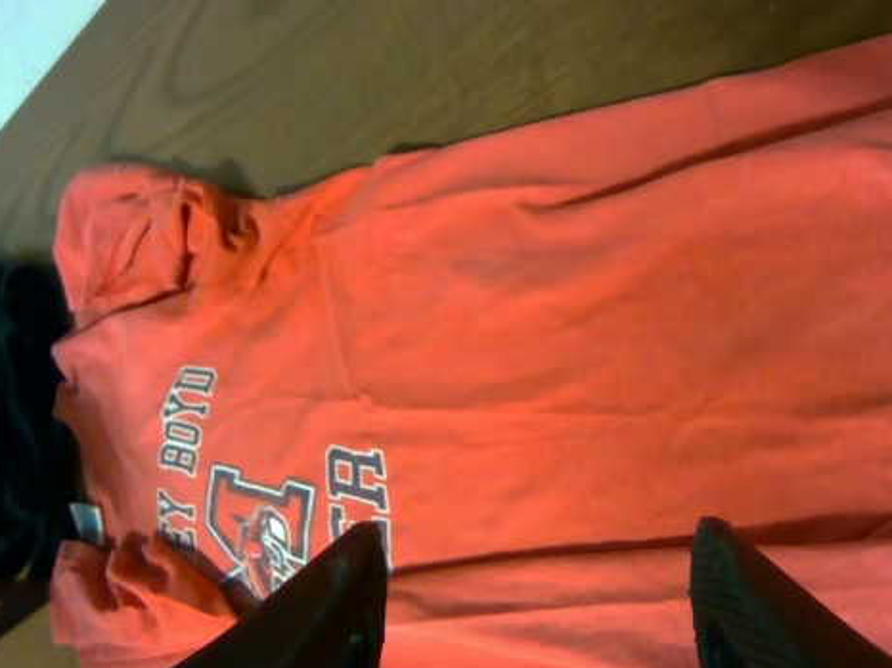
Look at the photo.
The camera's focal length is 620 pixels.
aim check on the orange-red garment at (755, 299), tolerance 40 mm
True or false?
False.
